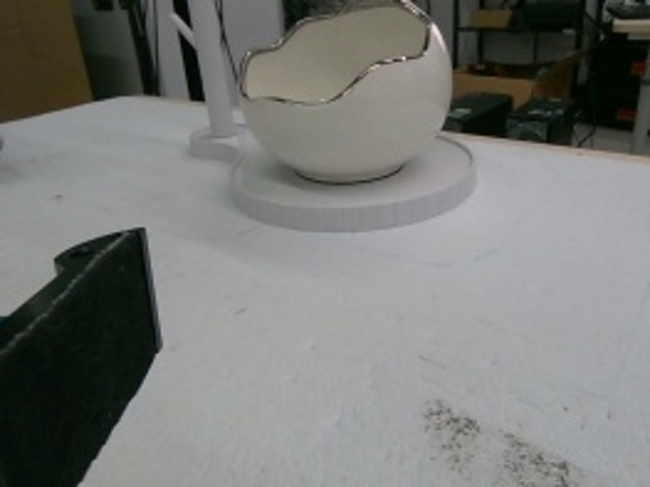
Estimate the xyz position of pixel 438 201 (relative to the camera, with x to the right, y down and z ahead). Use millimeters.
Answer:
(66, -24, 306)

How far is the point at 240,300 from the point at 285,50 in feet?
0.635

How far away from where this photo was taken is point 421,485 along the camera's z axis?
0.150 meters

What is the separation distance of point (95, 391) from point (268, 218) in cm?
24.6

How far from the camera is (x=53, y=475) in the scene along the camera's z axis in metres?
0.066

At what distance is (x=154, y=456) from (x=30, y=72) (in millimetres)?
1742

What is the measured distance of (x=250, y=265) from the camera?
0.275m

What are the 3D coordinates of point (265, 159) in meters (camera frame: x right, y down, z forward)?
(-0.042, -0.060, 0.386)

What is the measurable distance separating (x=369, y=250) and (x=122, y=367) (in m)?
0.203

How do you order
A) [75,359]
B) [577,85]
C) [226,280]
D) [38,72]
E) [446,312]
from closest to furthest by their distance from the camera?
[75,359], [446,312], [226,280], [38,72], [577,85]

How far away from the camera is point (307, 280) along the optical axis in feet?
0.841

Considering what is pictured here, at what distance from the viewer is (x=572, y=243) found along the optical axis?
0.874ft

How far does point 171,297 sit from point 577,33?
280.0cm

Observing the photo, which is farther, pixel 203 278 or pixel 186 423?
pixel 203 278

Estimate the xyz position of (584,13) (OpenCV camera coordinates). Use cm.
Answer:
(123.6, -109.4, 244.9)

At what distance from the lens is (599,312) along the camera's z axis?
213 millimetres

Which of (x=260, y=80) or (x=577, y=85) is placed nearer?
(x=260, y=80)

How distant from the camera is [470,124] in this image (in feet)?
5.234

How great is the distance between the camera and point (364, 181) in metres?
0.327

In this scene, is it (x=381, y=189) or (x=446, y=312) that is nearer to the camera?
(x=446, y=312)

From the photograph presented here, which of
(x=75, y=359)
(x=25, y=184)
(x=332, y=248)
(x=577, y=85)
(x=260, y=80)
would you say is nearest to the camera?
(x=75, y=359)

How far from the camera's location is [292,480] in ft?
0.513

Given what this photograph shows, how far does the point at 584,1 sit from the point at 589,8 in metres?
0.219
